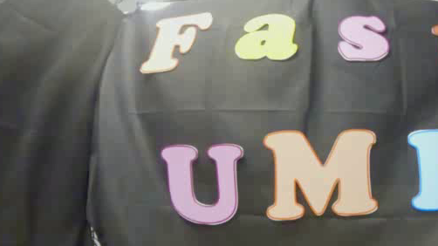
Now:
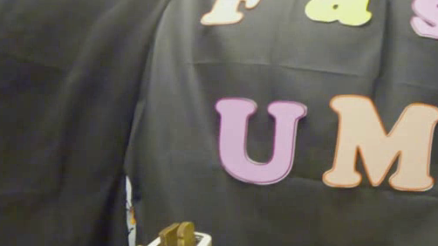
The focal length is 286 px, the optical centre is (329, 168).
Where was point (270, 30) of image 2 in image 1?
[203, 74]
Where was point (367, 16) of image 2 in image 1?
[294, 48]
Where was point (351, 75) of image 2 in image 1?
[283, 110]
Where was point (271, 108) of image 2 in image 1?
[211, 152]
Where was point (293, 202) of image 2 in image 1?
[244, 238]
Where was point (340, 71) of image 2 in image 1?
[272, 107]
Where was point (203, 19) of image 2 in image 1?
[142, 68]
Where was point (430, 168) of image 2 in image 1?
[372, 191]
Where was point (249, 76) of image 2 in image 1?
[189, 122]
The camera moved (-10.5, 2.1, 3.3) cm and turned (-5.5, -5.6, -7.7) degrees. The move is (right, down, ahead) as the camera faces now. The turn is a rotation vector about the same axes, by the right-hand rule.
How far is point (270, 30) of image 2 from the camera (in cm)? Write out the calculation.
Match in image 1: (203, 74)
Lens distortion: too large to triangulate
Depth by eye ≈ 94.8 cm
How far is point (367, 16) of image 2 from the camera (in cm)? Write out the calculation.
Match in image 1: (294, 48)
Lens distortion: too large to triangulate
Depth by eye ≈ 93.5 cm
